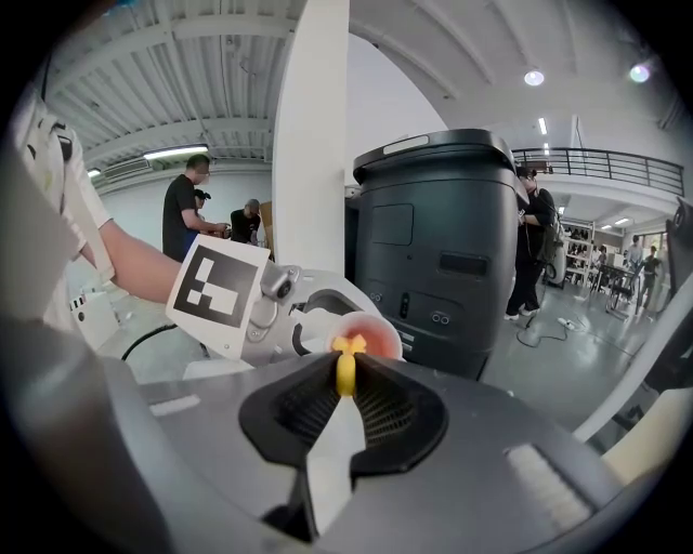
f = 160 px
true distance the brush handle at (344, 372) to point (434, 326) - 43.2 cm
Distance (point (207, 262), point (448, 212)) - 46.7 cm
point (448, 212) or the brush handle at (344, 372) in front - The brush handle at (344, 372)
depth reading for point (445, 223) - 37.4 cm
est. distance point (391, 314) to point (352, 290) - 40.7 cm
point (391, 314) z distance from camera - 53.8 cm
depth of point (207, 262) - 9.9 cm
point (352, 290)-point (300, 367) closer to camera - Point (300, 367)
